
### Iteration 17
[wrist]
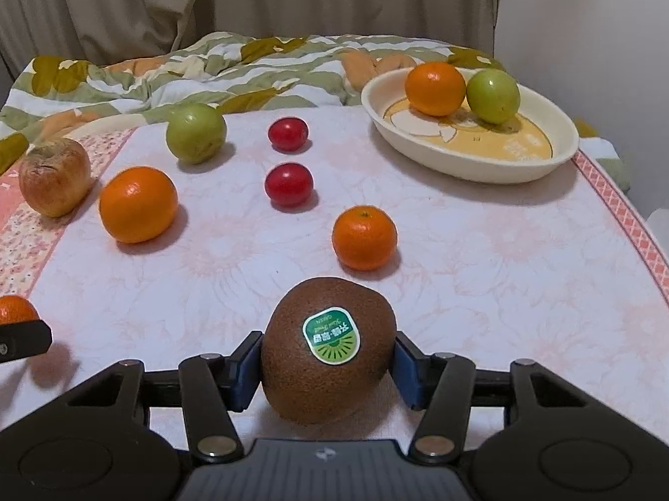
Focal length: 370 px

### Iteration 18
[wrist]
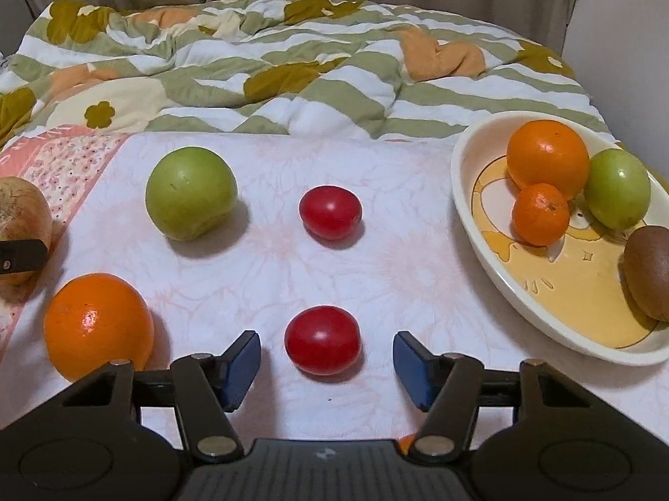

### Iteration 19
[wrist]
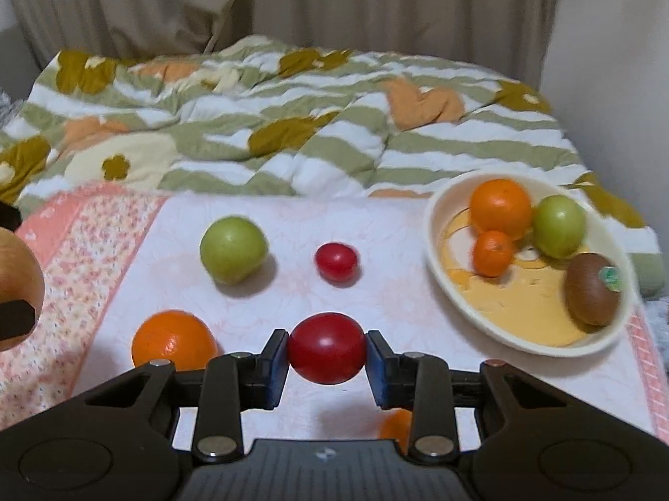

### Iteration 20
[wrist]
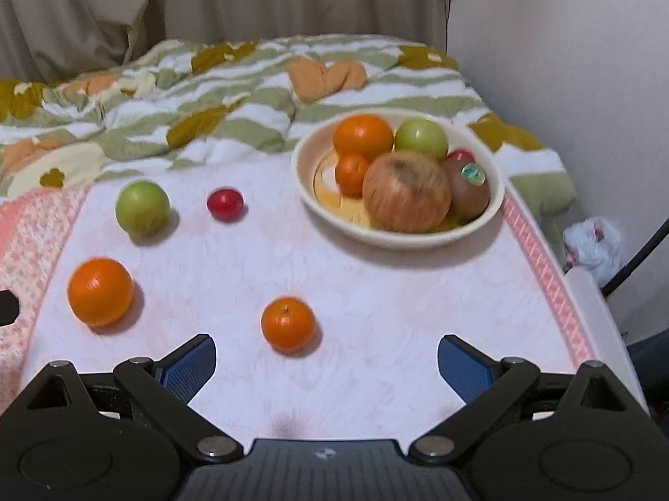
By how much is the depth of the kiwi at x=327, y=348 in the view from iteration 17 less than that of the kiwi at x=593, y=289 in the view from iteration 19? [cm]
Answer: 11.4 cm.
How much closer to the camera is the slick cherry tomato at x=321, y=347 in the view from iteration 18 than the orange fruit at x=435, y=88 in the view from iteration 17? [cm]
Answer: 15.4 cm.
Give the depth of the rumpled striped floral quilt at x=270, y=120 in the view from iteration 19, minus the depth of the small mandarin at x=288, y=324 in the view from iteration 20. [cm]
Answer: 58.2 cm.
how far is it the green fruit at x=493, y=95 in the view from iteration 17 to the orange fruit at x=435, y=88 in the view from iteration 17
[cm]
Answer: Approx. 5.5 cm.
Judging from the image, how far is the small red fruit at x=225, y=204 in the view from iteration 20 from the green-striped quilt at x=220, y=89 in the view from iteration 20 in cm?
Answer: Approx. 70.9 cm.
